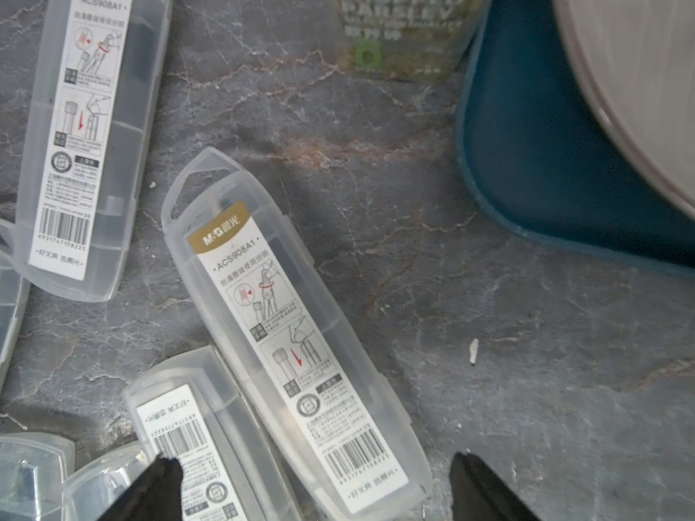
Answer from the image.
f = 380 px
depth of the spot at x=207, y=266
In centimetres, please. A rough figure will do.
14
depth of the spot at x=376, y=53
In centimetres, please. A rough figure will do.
12
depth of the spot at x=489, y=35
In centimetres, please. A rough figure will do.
14
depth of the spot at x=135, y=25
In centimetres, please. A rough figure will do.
13
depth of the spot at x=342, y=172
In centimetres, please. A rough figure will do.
15
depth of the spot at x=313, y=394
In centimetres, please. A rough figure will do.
14
